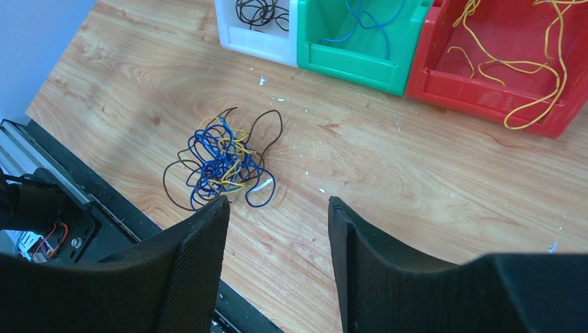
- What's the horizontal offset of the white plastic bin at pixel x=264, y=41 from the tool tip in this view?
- left by 1.0 in
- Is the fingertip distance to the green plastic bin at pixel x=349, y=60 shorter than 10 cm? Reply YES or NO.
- NO
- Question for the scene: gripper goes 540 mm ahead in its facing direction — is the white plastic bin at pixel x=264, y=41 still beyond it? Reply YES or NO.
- NO
